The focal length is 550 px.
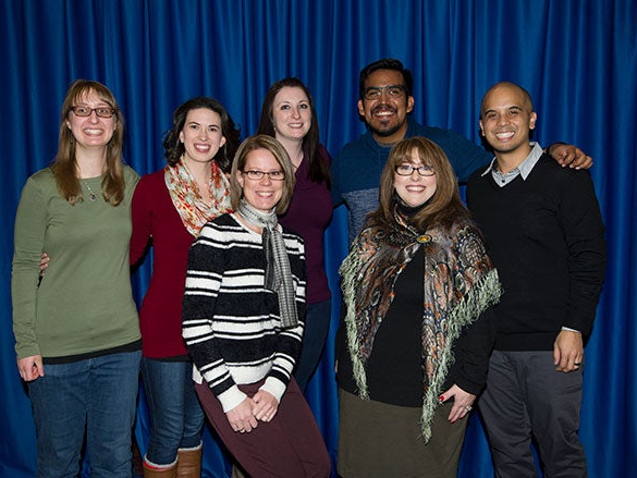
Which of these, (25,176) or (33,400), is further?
(25,176)

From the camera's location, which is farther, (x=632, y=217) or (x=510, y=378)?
(x=632, y=217)

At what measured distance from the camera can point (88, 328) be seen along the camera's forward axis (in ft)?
6.73

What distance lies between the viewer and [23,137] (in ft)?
9.96

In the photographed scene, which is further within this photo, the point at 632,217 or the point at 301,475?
the point at 632,217

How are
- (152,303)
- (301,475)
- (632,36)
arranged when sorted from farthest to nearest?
1. (632,36)
2. (152,303)
3. (301,475)

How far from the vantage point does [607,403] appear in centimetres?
286

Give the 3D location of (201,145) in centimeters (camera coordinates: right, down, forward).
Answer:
(-47, -38, 223)

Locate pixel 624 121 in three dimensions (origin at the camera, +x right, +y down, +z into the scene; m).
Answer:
(1.51, -0.58, 2.73)

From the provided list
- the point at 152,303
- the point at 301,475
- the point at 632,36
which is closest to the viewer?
the point at 301,475

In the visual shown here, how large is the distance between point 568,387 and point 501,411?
11.1 inches

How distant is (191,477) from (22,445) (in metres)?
1.22

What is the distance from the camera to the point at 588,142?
9.14ft

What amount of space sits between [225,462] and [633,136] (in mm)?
2749

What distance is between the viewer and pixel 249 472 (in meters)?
1.84

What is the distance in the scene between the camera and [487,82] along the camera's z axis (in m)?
2.83

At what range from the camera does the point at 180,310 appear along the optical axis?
221 cm

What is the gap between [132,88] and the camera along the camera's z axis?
2966mm

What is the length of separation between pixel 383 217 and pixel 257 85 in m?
1.34

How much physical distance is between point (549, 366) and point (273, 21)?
7.07 feet

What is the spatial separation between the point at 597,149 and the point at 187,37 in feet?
7.17

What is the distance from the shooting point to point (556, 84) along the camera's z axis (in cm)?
279

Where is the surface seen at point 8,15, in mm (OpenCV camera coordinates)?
(-1667, -1199, 2983)
